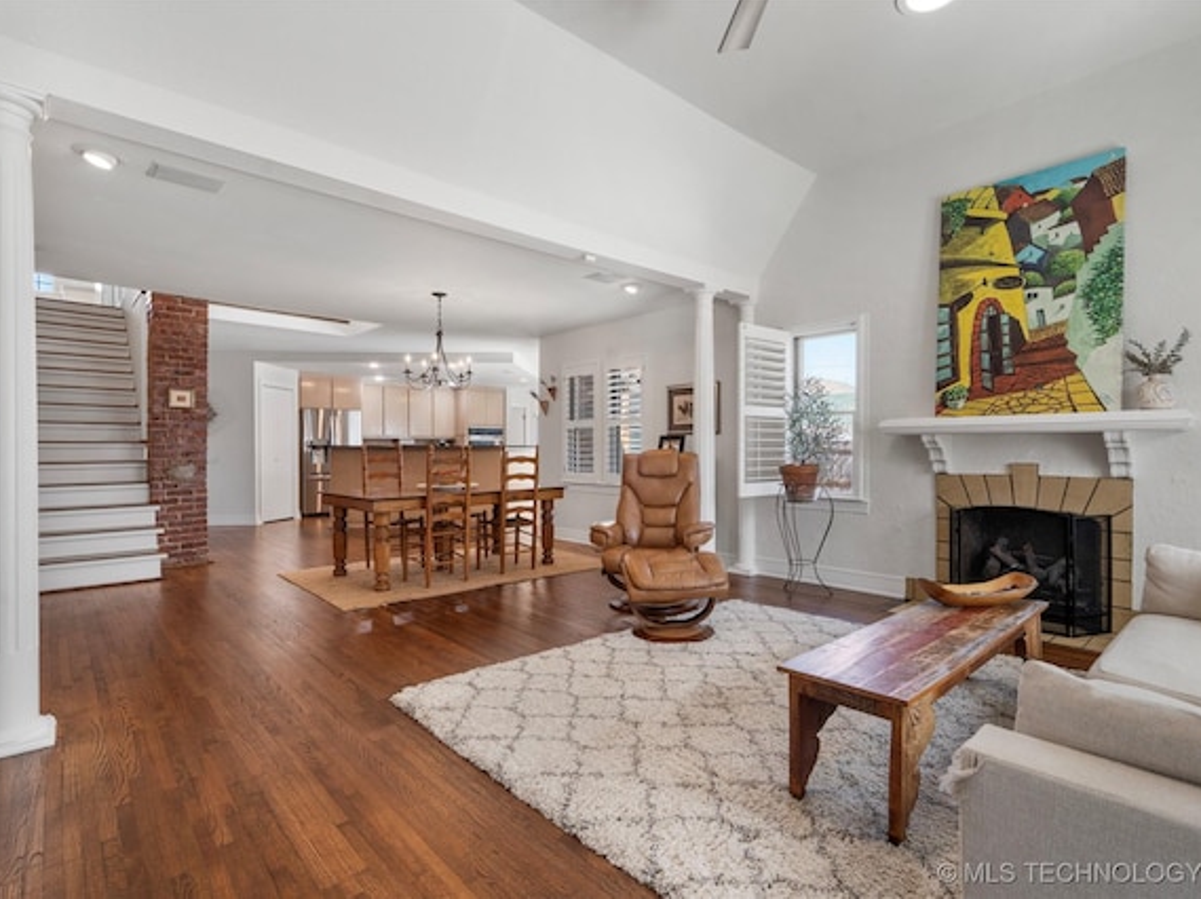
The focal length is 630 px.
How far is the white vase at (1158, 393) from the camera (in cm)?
335.9
